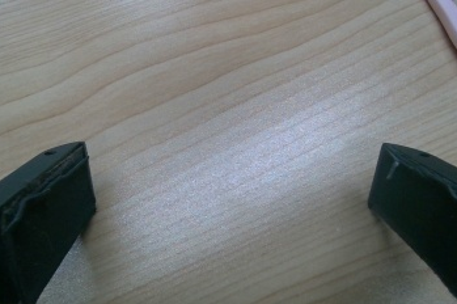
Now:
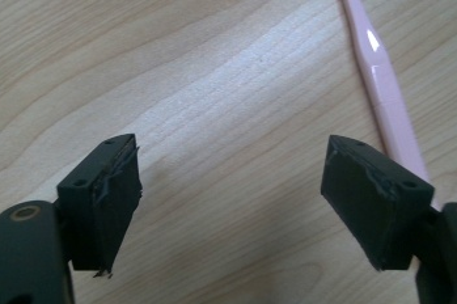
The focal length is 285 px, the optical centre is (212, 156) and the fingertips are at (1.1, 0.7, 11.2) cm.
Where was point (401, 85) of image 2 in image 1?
out of view
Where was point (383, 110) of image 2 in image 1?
out of view
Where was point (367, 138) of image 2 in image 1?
out of view
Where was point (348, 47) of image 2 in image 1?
[442, 37]
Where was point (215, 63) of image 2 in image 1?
[298, 40]
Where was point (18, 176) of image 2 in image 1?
[74, 123]
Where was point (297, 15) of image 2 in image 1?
[381, 9]
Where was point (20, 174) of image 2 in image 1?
[75, 122]
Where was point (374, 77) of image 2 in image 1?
out of view
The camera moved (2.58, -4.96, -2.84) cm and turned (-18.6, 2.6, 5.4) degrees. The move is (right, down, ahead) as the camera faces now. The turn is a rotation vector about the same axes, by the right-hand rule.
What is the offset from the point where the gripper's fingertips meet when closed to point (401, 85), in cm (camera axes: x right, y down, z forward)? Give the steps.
Match in image 1: out of view, so can't triangulate
Depth ≈ 13.6 cm
Right of the camera ≈ 9.2 cm
Down from the camera ≈ -3.4 cm
From the fingertips = (right, down, depth) - fingertips = (9.2, -3.4, 13.6) - (1.1, 0.7, 11.2) = (8.1, -4.1, 2.4) cm
Would closing now pinch that exact spot? no
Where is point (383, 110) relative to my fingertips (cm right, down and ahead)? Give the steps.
Match in image 1: out of view, so can't triangulate
Depth ≈ 13.3 cm
Right of the camera = (x - centre x) * depth / focal length = (383 - 212) * 13.3 / 285 = 8.0 cm
Down from the camera = (y - centre y) * depth / focal length = (110 - 156) * 13.3 / 285 = -2.1 cm
From the fingertips = (right, down, depth) - fingertips = (8.0, -2.1, 13.3) - (1.1, 0.7, 11.2) = (6.9, -2.8, 2.1) cm
Would closing now pinch that exact spot? no
